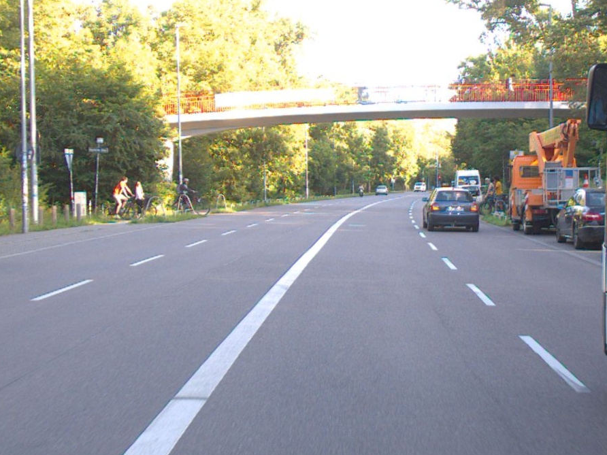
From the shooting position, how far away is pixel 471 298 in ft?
48.6

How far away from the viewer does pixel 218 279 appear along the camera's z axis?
17.1 meters

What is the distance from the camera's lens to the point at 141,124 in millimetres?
56132

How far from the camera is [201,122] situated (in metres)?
65.1

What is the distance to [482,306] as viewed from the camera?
45.8 ft

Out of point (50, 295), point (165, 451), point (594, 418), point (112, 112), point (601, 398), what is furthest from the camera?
point (112, 112)

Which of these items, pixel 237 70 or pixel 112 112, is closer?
pixel 112 112

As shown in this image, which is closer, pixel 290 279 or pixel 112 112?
pixel 290 279

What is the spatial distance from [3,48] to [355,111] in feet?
88.1

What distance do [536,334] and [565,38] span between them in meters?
30.6

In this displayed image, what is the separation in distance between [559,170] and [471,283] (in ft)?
54.4

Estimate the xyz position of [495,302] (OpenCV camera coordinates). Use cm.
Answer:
(252, 94, 1435)

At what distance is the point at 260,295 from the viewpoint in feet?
49.2

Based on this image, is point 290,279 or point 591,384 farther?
point 290,279

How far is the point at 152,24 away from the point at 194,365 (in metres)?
70.3

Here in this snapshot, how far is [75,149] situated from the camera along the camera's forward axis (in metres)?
58.2

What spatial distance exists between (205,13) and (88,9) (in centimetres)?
802

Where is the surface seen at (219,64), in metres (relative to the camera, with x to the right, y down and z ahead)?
(-5.65, -10.45, 74.09)

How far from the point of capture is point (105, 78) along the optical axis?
57.9 m

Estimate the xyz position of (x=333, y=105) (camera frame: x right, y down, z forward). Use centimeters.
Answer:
(173, -685, 6428)

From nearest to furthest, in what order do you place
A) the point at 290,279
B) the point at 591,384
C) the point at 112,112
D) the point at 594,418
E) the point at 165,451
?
the point at 165,451 → the point at 594,418 → the point at 591,384 → the point at 290,279 → the point at 112,112

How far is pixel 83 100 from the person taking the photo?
58772 millimetres

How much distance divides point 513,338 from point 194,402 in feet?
14.1
